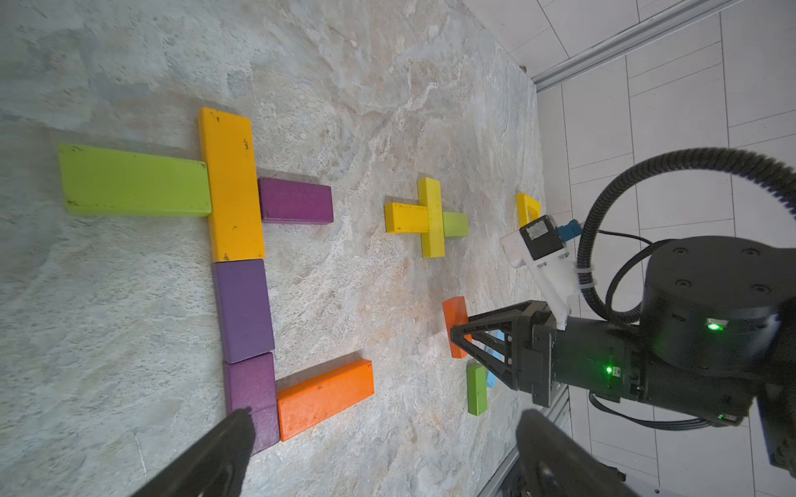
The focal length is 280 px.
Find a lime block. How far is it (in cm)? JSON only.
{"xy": [134, 180], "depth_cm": 14.3}
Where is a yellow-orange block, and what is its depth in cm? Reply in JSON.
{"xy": [229, 184], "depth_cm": 17.5}
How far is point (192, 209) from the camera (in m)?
0.161
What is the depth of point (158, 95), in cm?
16.4
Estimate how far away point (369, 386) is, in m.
0.245
